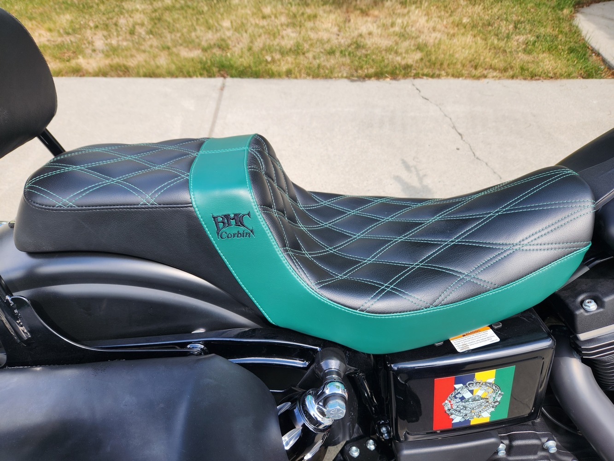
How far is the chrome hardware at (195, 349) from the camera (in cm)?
46.6
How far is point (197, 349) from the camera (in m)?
0.459
